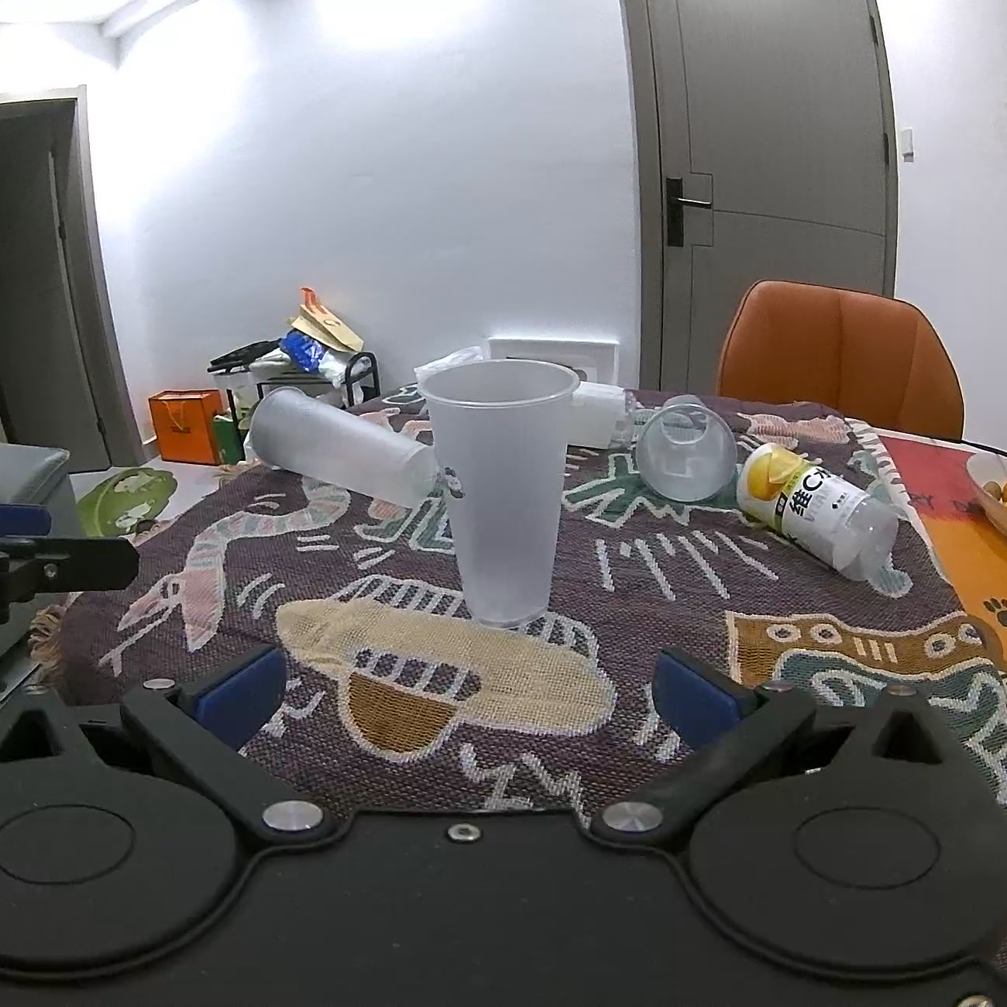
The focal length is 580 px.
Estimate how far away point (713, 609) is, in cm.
34.1
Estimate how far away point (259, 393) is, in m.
2.198
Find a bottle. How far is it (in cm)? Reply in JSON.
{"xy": [815, 508], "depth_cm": 35.2}
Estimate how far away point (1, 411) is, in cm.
252.1
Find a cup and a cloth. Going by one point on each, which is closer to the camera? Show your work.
Cup: at (500, 417), depth: about 26.7 cm
Cloth: at (410, 704), depth: about 29.6 cm
Depths: 26.7 < 29.6
Answer: cup
